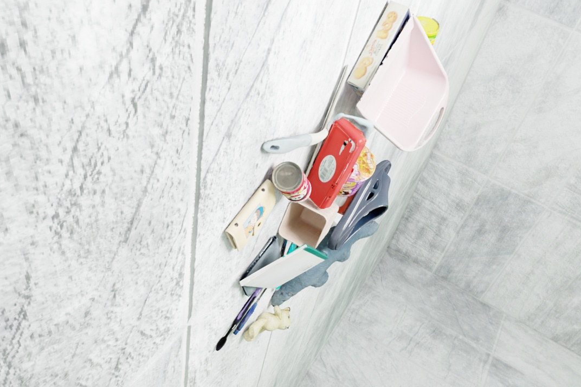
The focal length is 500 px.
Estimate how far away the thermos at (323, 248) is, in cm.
140.7
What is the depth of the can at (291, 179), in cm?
89.1
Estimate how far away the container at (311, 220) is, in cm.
108.4
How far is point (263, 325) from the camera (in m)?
1.23
